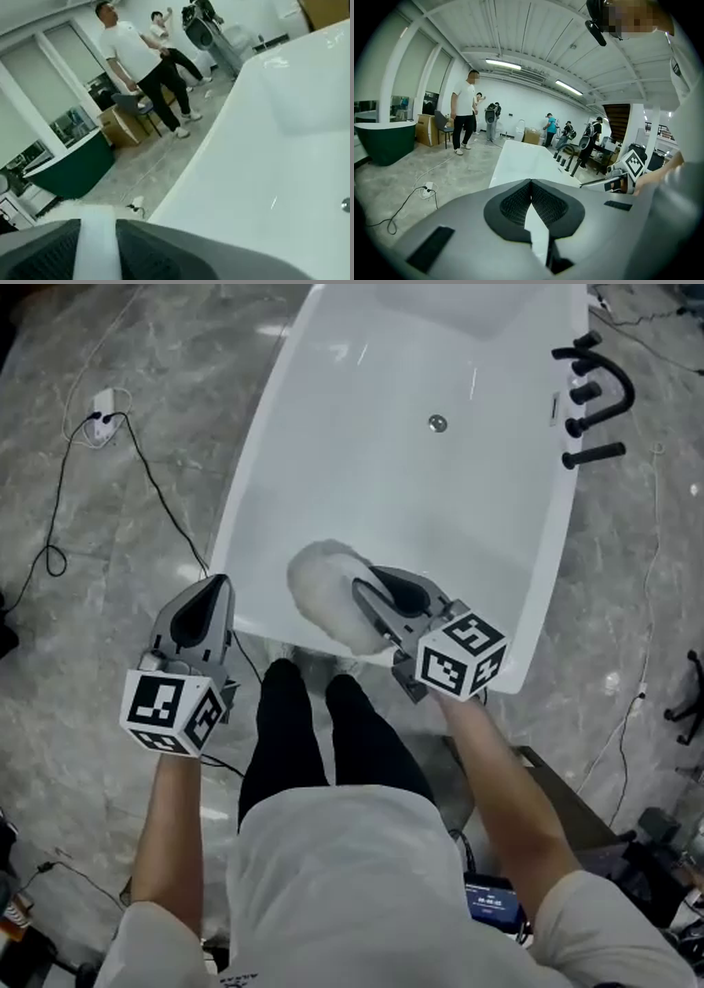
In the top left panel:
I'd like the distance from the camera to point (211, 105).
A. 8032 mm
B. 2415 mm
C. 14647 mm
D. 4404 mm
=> B. 2415 mm
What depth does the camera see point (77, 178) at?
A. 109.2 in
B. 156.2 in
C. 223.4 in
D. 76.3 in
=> D. 76.3 in
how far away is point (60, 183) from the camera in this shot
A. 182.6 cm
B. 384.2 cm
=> A. 182.6 cm
